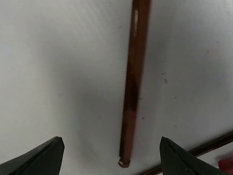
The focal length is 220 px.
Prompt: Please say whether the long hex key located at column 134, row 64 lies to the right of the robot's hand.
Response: yep

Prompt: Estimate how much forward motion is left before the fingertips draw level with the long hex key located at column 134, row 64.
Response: 3.4cm

